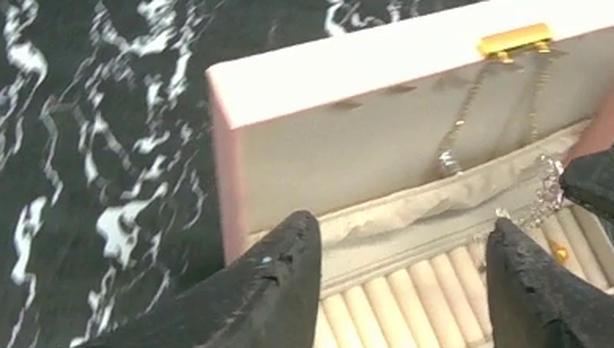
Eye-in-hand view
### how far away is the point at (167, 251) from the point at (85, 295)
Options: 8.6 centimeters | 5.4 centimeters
5.4 centimeters

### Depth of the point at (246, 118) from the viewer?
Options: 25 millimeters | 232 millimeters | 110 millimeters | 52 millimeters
232 millimeters

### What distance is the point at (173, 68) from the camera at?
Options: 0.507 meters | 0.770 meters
0.507 meters

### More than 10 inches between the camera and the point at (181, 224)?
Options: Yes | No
Yes

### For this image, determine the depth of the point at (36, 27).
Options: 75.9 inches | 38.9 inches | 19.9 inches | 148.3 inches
19.9 inches

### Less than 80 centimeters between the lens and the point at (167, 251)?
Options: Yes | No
Yes

